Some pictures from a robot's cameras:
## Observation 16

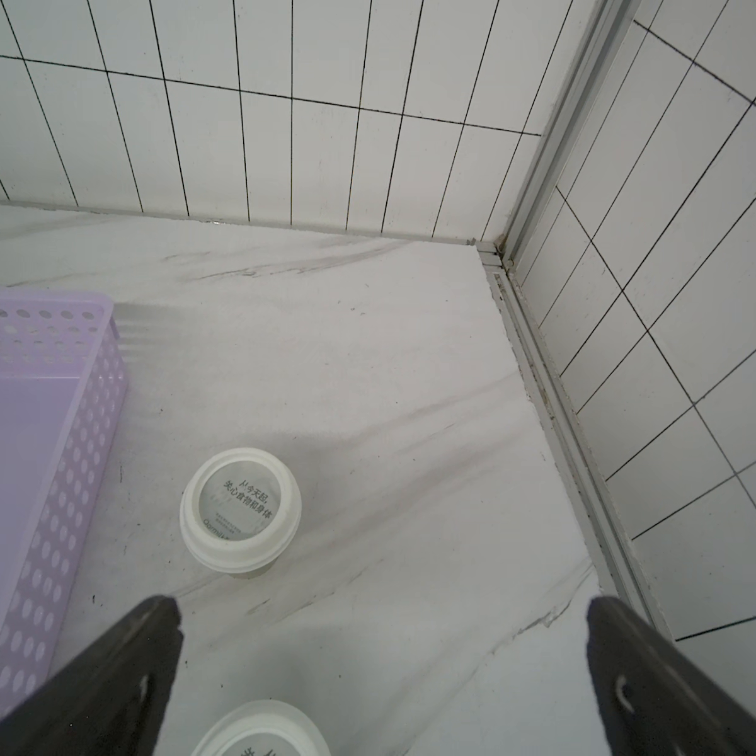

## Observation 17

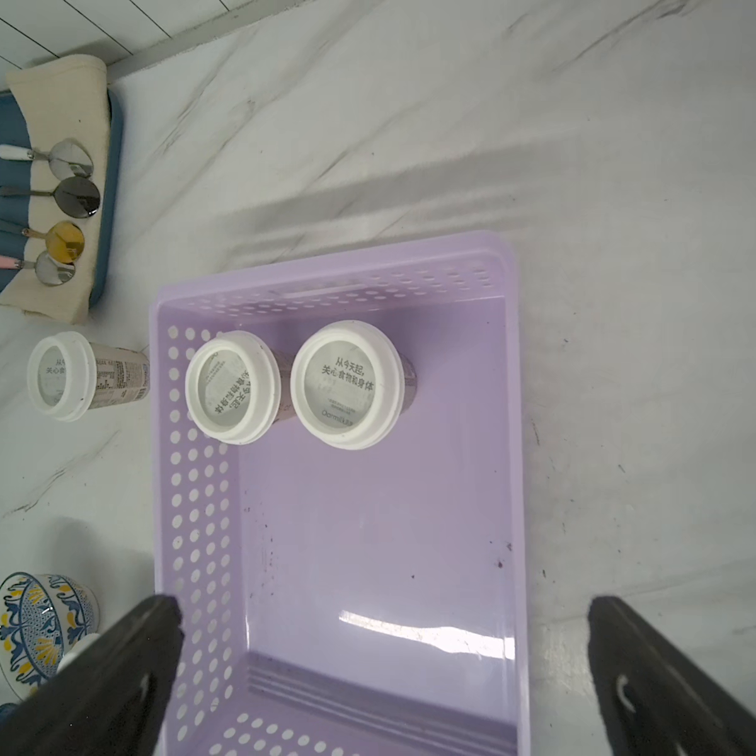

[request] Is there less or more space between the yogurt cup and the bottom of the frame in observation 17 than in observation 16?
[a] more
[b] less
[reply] a
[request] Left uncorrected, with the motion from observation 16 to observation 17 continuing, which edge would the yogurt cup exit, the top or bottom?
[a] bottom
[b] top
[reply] b
